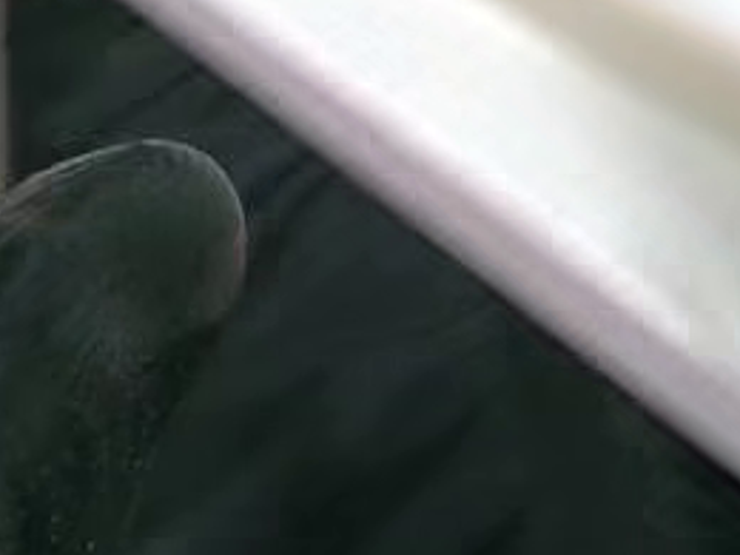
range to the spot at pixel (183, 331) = 10 centimeters.
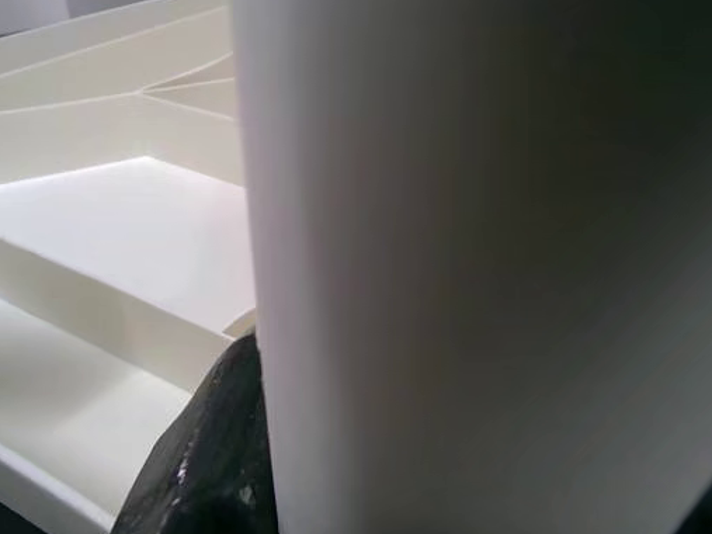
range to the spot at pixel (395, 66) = 4 centimeters.
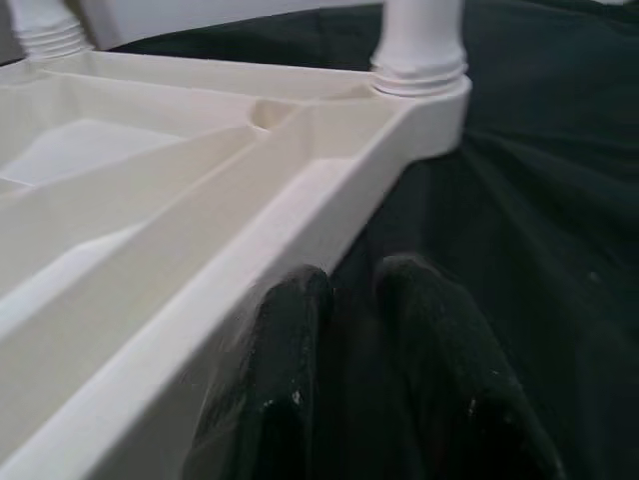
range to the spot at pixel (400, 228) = 16 centimeters.
